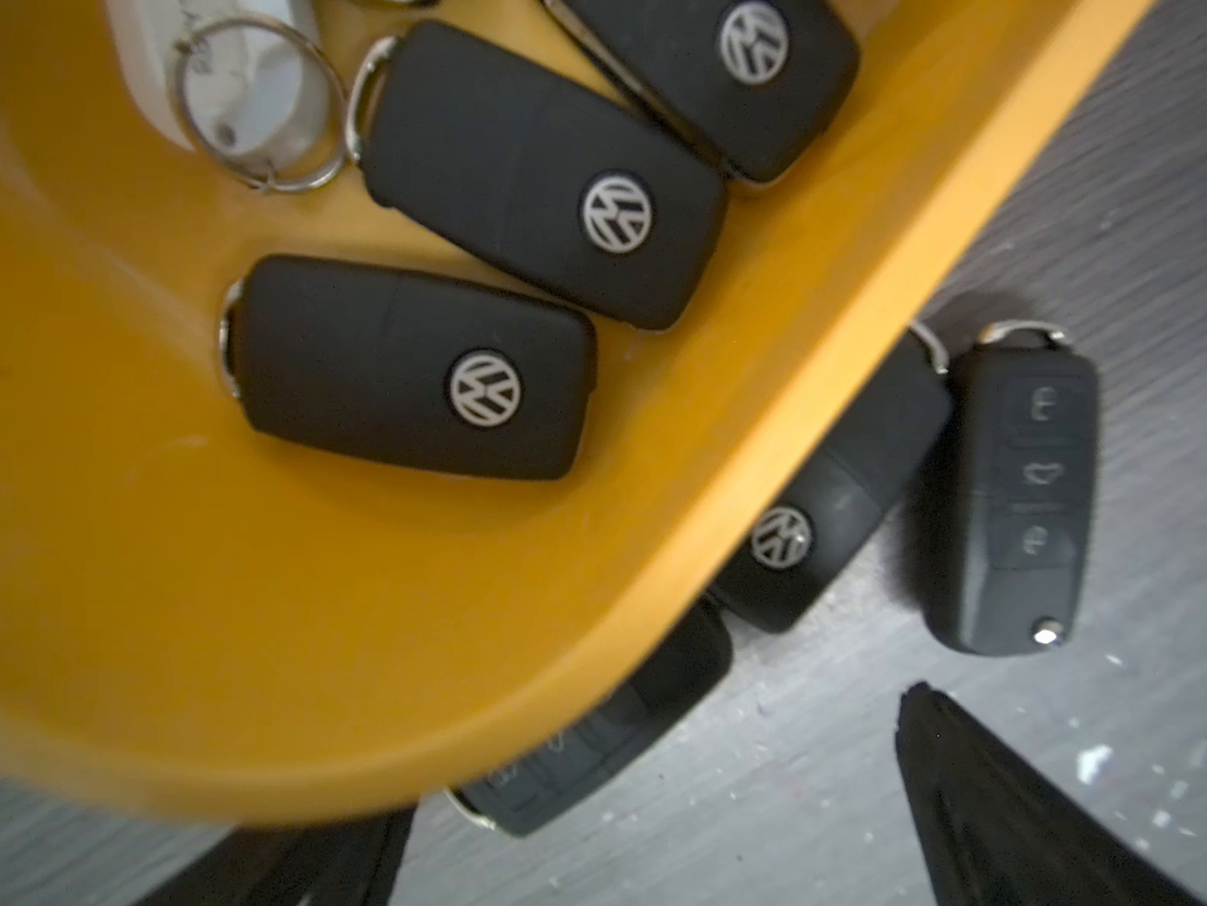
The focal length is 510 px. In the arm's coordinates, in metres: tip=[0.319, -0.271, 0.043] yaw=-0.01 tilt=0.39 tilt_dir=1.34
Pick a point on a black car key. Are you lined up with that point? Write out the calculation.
Black car key: pixel (388, 365)
Spot straight below the gripper: (652, 696)
Gap right in the image ≈ -0.048 m
Gap up in the image ≈ 0.063 m
Image right, in the arm's axes = (cos(yaw), sin(yaw)) = (cos(-0.01), sin(-0.01)) = (1.000, -0.010)
Image up, in the arm's axes = (-sin(yaw), cos(yaw)) = (0.010, 1.000)
Move = gap right · image right + gap up · image up = -0.048 · (1.000, -0.010) + 0.063 · (0.010, 1.000) = (-0.047, 0.063) m
New position = tip + move = (0.319, -0.271) + (-0.047, 0.063) = (0.272, -0.208) m
Distance to move = √((-0.047)² + 0.063²) = 0.079 m
Lined up (within 0.02 m)? 0.079 ≥ 0.02, so no
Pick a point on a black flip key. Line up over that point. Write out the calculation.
Black flip key: pixel (540, 785)
Spot straight below the gripper: (652, 696)
Gap right in the image ≈ -0.024 m
Gap up in the image ≈ -0.019 m
Image right, in the arm's axes = (cos(yaw), sin(yaw)) = (cos(-0.01), sin(-0.01)) = (1.000, -0.010)
Image up, in the arm's axes = (-sin(yaw), cos(yaw)) = (0.010, 1.000)
Move = gap right · image right + gap up · image up = -0.024 · (1.000, -0.010) + (-0.019) · (0.010, 1.000) = (-0.024, -0.019) m
New position = tip + move = (0.319, -0.271) + (-0.024, -0.019) = (0.295, -0.290) m
Distance to move = √((-0.024)² + (-0.019)²) = 0.031 m
Lined up to begin with (within 0.02 m)? 0.031 ≥ 0.02, so no
